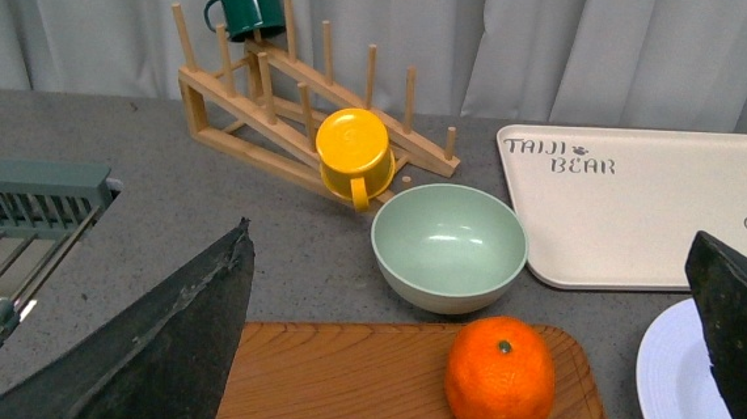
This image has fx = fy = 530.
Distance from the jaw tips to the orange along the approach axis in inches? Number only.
5.2
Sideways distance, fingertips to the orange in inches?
1.6 to the right
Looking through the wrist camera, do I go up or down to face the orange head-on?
down
